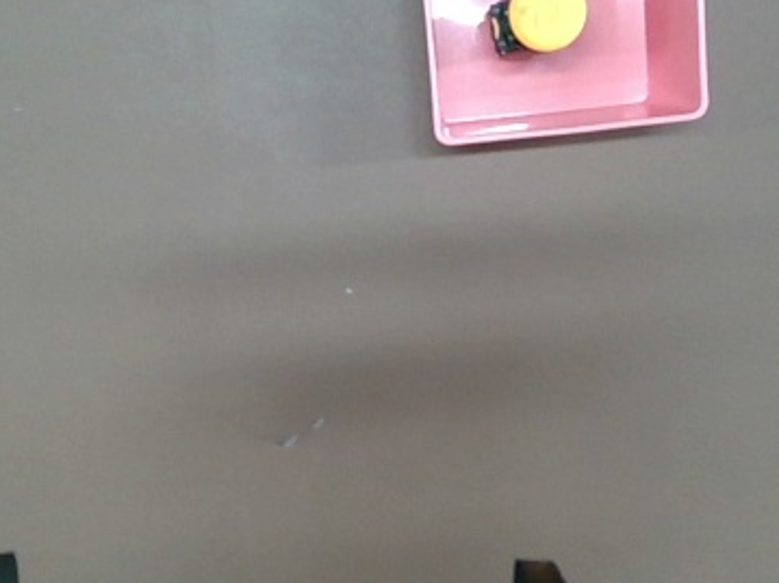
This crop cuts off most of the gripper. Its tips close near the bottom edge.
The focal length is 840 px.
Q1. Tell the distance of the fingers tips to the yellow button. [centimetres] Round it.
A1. Roughly 34 cm

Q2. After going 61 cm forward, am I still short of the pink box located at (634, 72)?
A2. No

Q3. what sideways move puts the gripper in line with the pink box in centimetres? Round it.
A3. 20 cm right

